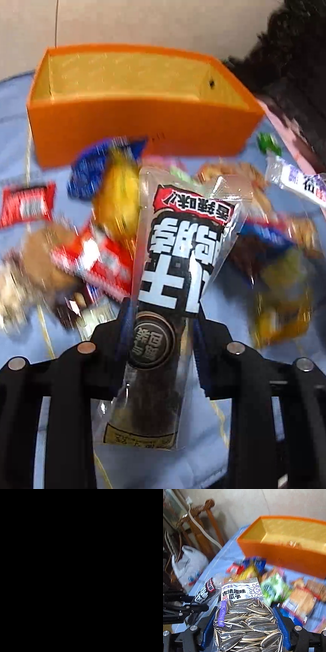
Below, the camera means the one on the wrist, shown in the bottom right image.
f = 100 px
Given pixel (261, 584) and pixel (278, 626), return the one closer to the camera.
Pixel (278, 626)
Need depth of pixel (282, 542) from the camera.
447mm
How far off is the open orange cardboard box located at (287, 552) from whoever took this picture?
279mm
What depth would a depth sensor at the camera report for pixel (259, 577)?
315mm
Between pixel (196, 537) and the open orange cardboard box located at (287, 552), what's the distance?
826mm
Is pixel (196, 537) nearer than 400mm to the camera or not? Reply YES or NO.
NO
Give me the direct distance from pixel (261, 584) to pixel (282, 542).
273mm
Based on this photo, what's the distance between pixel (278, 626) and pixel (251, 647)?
30mm
